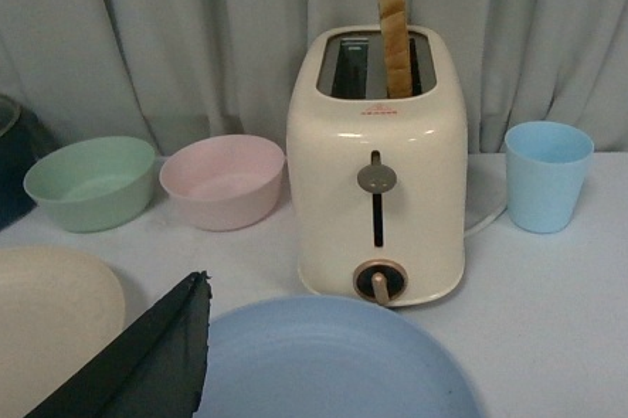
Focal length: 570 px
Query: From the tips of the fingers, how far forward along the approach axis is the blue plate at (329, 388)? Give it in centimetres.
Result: 16.5
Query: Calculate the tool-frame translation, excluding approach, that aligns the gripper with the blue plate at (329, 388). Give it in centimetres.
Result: left: 3.7; down: 25.2
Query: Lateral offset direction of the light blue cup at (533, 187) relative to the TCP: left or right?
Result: right
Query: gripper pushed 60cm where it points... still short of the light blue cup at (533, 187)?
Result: nope
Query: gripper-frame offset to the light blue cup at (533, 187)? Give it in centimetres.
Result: right: 12.9; down: 20.1; forward: 32.6
